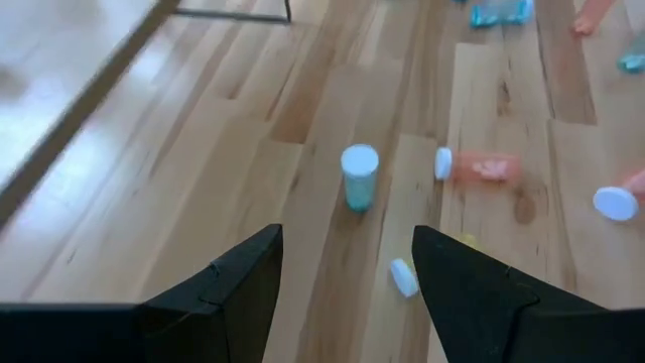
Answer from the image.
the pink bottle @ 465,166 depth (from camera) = 28.0 centimeters
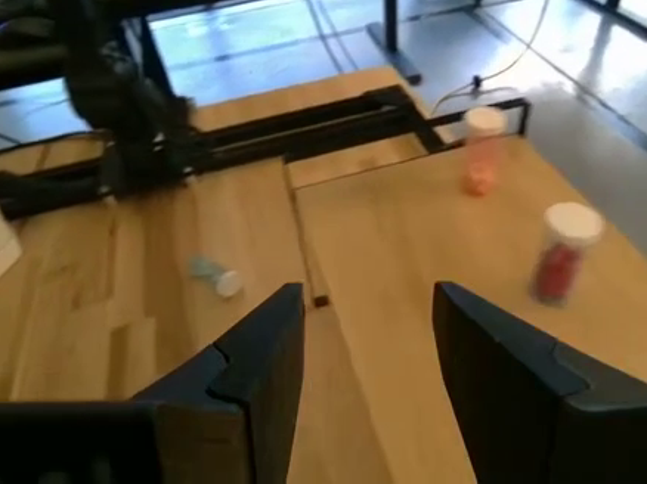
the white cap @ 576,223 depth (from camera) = 24.5 centimeters
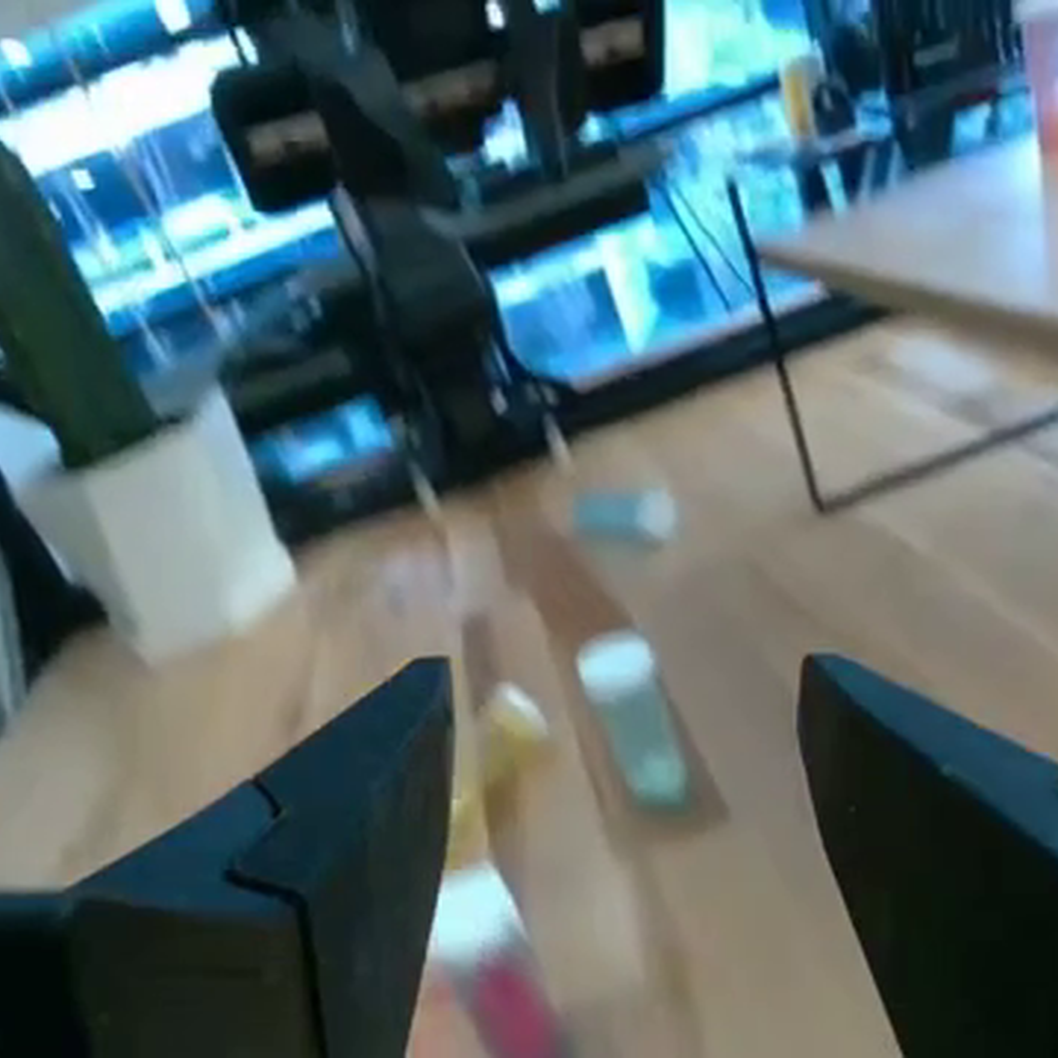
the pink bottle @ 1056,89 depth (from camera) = 39.7 centimeters
